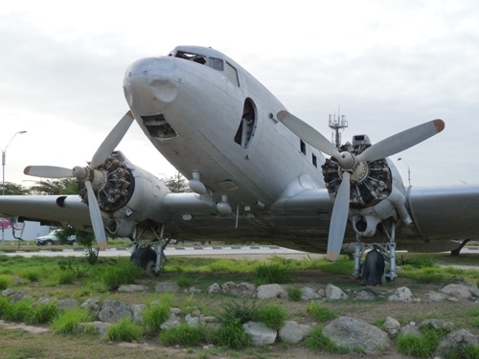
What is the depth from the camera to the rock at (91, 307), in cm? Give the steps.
Edges: (84, 300), (100, 309)
Actual size across the line of sight: about 28.0 cm
Size in the image = sqrt((100 - 84)^2 + (309 - 300)^2) = 18 px
Focal length: about 520 px
Depth = focal length * actual size / size in the image = 520 * 28.0 / 18 = 808.9 cm
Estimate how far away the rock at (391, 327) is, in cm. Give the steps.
Edges: (383, 322), (399, 329)
Actual size across the line of sight: about 22.2 cm
Size in the image = sqrt((399 - 383)^2 + (329 - 322)^2) = 17 px
Depth = focal length * actual size / size in the image = 520 * 22.2 / 17 = 679.1 cm
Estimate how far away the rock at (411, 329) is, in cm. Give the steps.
Edges: (399, 331), (419, 331)
Actual size across the line of sight: about 24.8 cm
Size in the image = 419 - 399 = 20 px
Depth = focal length * actual size / size in the image = 520 * 24.8 / 20 = 644.8 cm
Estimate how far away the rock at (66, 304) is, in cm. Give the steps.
Edges: (56, 305), (77, 302)
Actual size across the line of sight: about 33.8 cm
Size in the image = sqrt((77 - 56)^2 + (305 - 302)^2) = 21 px
Depth = focal length * actual size / size in the image = 520 * 33.8 / 21 = 837.0 cm
